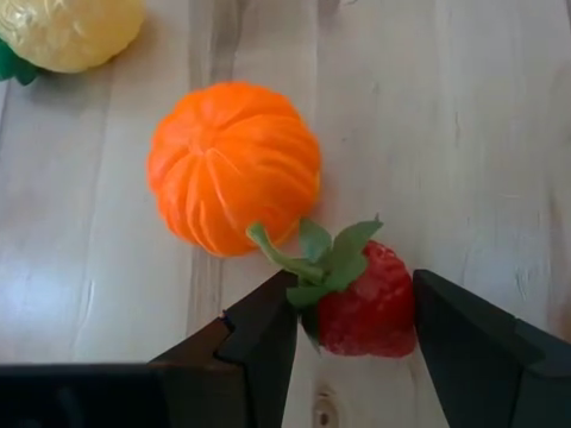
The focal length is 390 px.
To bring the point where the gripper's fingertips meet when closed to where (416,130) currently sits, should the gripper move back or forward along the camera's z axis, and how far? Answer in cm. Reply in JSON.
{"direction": "forward", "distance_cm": 1.8}

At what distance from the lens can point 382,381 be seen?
111mm

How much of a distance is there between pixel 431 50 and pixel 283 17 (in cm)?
5.9

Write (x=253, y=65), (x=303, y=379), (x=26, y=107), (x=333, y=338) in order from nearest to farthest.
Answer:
(x=333, y=338), (x=303, y=379), (x=253, y=65), (x=26, y=107)

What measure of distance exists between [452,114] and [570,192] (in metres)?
0.043

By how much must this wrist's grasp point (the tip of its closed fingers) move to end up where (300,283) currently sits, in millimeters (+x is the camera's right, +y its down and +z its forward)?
(-16, -3, -12)

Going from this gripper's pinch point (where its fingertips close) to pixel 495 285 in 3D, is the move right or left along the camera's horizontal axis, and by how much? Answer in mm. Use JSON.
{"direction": "right", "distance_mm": 42}

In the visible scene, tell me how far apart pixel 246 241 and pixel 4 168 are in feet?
0.431

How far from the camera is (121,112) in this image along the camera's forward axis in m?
0.164

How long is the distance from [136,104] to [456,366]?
150 millimetres

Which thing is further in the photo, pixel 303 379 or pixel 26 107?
pixel 26 107

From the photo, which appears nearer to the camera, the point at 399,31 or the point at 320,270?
the point at 320,270

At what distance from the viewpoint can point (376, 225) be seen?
0.116 m

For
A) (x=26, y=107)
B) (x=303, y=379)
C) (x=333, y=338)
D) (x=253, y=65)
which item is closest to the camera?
(x=333, y=338)

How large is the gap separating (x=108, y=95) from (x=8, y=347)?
4.14 inches

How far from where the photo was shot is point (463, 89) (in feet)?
0.408

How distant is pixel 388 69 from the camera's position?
134 mm

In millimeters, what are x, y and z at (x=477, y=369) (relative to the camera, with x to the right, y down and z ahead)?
(35, 28, 67)

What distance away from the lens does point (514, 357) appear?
0.186 feet

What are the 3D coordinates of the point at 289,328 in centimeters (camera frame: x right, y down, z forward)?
(0.1, 2.6, 8.8)

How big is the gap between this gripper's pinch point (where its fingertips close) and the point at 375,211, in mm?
28

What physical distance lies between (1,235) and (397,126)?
6.40 inches

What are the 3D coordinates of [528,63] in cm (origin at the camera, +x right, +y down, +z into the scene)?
(8.0, -5.0, 12.0)

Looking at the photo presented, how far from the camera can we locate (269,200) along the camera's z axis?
10.3 cm

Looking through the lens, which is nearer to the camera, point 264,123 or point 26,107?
point 264,123

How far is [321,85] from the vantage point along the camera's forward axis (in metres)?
0.140

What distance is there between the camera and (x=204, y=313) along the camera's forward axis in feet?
0.435
